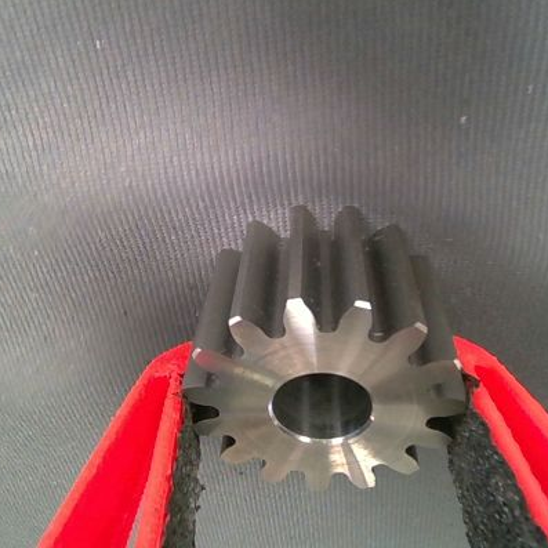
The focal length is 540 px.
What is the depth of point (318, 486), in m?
0.089
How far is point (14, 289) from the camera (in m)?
0.102
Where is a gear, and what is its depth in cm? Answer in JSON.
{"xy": [318, 334], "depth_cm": 7.2}
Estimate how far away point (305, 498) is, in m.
0.134
